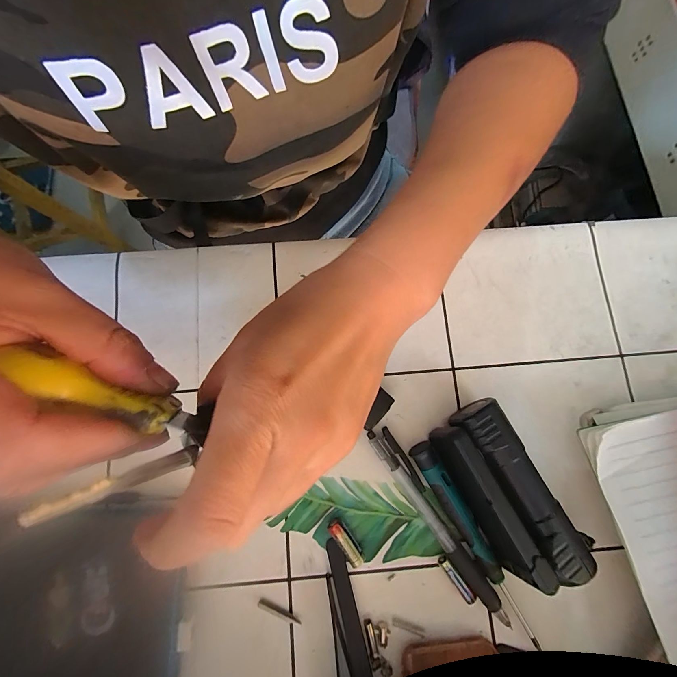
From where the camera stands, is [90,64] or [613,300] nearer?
[90,64]

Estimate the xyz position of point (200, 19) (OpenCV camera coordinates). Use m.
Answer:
(-0.065, -0.151, 0.143)

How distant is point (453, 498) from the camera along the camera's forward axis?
0.609 ft

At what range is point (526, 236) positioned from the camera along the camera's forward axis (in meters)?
0.23

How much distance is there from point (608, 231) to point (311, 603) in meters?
0.33

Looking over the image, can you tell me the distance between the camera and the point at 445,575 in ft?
0.62

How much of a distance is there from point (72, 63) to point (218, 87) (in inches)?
2.34

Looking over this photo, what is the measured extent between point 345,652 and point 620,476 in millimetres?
191

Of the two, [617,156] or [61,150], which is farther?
[617,156]

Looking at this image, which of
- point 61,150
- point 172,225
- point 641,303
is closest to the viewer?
point 61,150

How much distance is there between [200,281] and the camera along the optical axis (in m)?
0.22

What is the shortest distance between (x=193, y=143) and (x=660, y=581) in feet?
1.16

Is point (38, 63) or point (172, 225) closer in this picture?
point (38, 63)

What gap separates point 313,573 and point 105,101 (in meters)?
0.28

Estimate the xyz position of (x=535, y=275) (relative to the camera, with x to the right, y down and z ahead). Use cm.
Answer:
(14.7, -4.7, 22.6)

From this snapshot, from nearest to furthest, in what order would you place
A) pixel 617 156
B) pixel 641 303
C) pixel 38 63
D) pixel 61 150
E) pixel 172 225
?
pixel 38 63 < pixel 61 150 < pixel 641 303 < pixel 172 225 < pixel 617 156

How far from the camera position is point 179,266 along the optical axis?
0.724ft

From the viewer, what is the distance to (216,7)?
0.466 ft

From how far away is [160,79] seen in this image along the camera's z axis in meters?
0.14

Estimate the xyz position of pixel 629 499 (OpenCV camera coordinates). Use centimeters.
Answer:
(17.1, 9.4, 17.8)

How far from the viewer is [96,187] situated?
0.724ft

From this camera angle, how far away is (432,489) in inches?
7.59

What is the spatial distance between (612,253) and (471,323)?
0.404 ft
